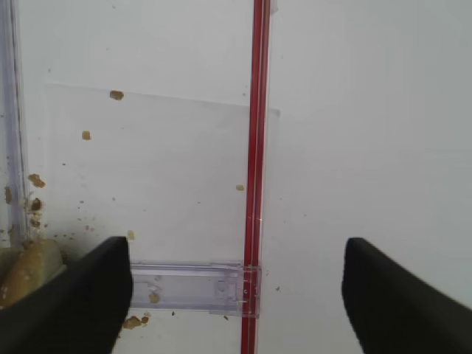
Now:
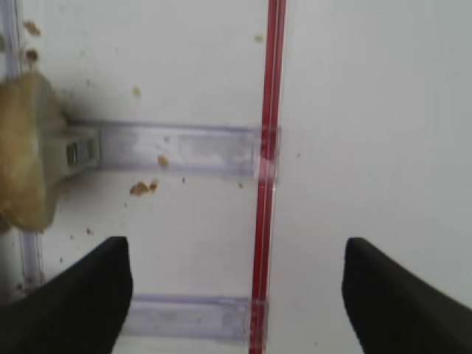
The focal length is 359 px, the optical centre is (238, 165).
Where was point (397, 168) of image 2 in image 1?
hidden
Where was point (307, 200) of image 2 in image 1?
[288, 332]
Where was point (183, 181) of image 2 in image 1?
[173, 314]
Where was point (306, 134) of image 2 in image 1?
[286, 273]
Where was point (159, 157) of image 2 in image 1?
[150, 294]
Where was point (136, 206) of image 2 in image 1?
[127, 337]
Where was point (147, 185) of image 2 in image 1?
[139, 318]
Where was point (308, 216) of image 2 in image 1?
[290, 346]
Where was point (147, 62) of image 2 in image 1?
[142, 211]
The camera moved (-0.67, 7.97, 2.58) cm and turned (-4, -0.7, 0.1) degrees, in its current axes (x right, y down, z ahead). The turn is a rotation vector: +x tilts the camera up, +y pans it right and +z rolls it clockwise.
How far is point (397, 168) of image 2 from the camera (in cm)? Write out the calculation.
In image 1: hidden, so can't triangulate
Depth by eye ≈ 24.1 cm
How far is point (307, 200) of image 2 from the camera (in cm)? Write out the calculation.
In image 1: (288, 332)
Lens distortion: small
Without the rotation = (288, 332) rotated by (4, 0.7, -0.1) degrees = (291, 303)
Parallax in y = 303 − 200 = 103 px
Pixels from centre = 303 − 165 = 138 px
Depth = (focal length × move down − pixels from centre × move ahead) / parallax = (359 × 7.97 − 138 × 2.58) / 103 = (2861.23 − 356.04) / 103 = 2505.19 / 103 = 24.3 cm
